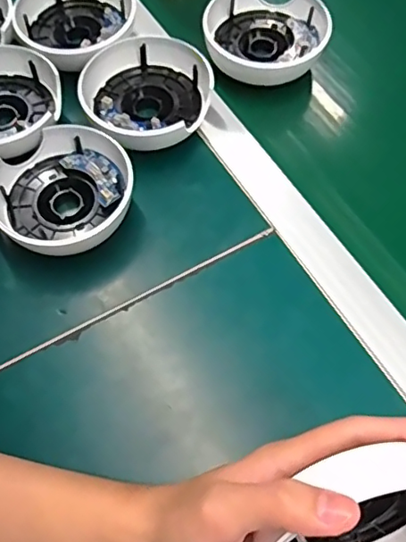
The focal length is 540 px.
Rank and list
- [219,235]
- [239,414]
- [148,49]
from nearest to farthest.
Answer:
1. [239,414]
2. [219,235]
3. [148,49]

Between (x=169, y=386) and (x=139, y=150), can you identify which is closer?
(x=169, y=386)

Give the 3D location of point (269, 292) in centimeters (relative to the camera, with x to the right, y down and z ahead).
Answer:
(5.3, 1.8, 44.0)

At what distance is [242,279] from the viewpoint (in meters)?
0.446

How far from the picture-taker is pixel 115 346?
0.411m

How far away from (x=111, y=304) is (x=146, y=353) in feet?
0.167

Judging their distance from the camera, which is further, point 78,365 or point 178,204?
point 178,204

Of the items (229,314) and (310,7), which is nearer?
(229,314)

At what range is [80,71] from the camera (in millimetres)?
510

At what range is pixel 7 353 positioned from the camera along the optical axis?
40.3 cm

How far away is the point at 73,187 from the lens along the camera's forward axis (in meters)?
0.471

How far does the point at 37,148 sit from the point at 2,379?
20.7cm

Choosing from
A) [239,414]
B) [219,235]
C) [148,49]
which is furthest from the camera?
[148,49]

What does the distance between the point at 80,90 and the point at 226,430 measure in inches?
12.72

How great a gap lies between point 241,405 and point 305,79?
34.6 centimetres

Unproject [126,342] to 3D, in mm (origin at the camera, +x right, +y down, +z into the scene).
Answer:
(-60, 56, 413)

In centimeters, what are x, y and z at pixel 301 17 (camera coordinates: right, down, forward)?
(9.3, -24.4, 56.7)

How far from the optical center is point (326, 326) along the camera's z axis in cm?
42.6

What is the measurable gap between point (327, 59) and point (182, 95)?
0.158 m

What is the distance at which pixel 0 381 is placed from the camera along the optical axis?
0.391 metres

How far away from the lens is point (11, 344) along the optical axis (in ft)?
1.333

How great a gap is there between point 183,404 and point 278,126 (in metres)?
0.328

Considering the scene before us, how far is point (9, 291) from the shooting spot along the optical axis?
0.431 m
